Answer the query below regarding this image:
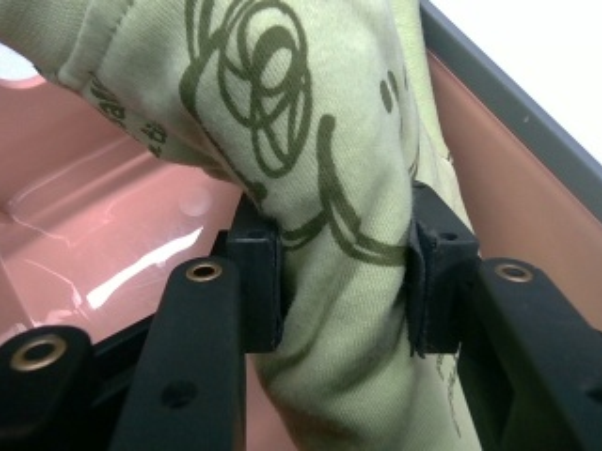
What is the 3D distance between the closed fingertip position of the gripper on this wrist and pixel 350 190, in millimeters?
38

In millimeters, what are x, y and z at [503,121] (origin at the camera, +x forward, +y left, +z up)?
(138, -69, 36)

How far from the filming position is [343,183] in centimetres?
7.4

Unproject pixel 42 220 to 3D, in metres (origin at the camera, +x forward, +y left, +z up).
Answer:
(0.193, 0.122, 0.002)

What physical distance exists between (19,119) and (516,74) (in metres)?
0.27

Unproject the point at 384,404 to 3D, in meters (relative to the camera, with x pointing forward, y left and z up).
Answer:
(0.086, -0.018, -0.038)

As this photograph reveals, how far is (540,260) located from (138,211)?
0.593 feet

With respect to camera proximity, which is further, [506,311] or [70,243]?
[70,243]

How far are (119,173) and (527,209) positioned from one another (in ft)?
0.60

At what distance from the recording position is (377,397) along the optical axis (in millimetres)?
86

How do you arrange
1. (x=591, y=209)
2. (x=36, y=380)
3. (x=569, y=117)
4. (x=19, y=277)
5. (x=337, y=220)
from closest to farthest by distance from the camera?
(x=36, y=380), (x=337, y=220), (x=591, y=209), (x=19, y=277), (x=569, y=117)

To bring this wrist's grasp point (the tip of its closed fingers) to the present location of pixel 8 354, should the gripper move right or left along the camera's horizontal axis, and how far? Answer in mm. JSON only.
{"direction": "left", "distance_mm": 53}

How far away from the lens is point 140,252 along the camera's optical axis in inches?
7.74

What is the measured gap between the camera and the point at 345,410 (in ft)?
0.28

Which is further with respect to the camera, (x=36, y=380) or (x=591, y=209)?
(x=591, y=209)

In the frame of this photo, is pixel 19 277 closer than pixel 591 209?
No

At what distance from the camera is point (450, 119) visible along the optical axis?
6.15 inches

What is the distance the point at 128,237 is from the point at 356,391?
0.15 metres

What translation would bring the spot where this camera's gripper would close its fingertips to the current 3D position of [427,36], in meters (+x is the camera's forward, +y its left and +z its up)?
(0.034, -0.034, 0.070)

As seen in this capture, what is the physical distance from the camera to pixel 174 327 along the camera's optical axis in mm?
61

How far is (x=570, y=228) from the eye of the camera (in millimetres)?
138

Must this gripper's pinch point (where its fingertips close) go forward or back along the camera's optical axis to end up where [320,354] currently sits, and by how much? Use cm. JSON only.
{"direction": "back", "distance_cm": 2.8}

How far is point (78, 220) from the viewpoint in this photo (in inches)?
7.76

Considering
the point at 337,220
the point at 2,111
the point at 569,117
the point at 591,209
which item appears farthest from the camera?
the point at 569,117

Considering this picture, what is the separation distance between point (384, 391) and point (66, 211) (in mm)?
176

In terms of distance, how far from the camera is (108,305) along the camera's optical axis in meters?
0.19
